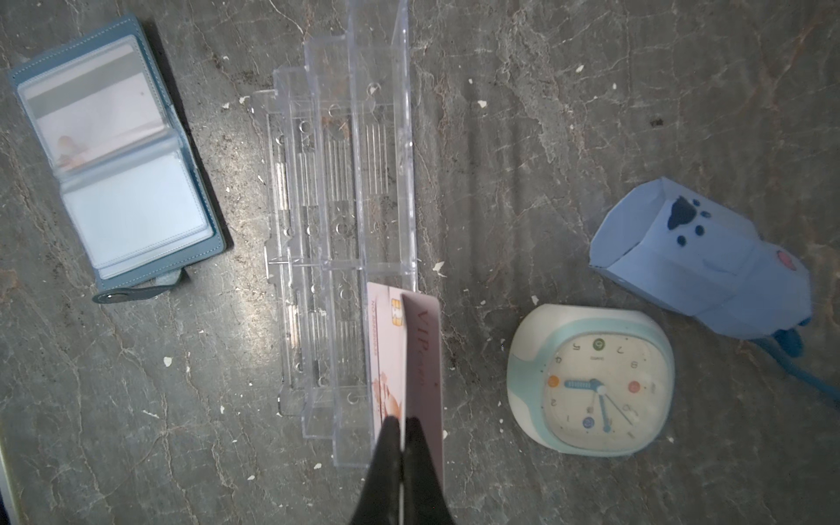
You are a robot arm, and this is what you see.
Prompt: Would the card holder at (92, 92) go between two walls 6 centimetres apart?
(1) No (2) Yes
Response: 1

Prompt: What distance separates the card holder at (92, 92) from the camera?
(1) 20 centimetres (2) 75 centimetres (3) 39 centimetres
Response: 1

